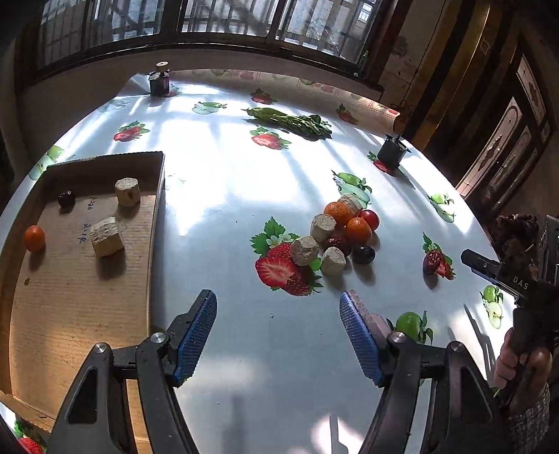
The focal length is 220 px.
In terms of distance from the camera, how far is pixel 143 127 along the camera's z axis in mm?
331

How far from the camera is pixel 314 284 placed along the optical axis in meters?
0.21

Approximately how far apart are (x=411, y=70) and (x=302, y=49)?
2.455 feet

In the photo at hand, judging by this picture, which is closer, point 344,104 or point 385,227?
point 385,227

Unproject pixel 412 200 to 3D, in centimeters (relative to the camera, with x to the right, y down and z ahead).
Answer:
(26.8, -5.5, 38.4)

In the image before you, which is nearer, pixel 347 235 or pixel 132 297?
pixel 132 297

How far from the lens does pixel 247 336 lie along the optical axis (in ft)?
0.53

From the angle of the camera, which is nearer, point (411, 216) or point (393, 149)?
point (411, 216)

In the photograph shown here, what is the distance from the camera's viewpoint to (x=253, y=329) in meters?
0.17

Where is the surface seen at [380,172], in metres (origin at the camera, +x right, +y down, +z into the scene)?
(0.214, -0.117, 0.422)

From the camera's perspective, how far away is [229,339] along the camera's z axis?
15.6cm

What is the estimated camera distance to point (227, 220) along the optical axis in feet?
0.77

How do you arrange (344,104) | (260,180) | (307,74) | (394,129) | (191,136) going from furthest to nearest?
1. (394,129)
2. (307,74)
3. (344,104)
4. (191,136)
5. (260,180)

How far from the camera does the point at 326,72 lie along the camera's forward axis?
3.400 feet

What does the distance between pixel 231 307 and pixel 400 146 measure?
0.49m

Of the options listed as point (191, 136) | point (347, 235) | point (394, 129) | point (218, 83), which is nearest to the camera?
point (347, 235)

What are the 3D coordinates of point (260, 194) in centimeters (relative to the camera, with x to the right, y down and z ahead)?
(-2.4, -4.0, 27.4)

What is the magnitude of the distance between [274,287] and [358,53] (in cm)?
155.3

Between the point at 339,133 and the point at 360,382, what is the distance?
0.52 meters

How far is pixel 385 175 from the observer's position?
1.381 feet

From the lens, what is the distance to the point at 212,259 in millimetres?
201

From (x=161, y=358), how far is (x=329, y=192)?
296mm

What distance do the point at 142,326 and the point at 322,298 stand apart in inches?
6.54
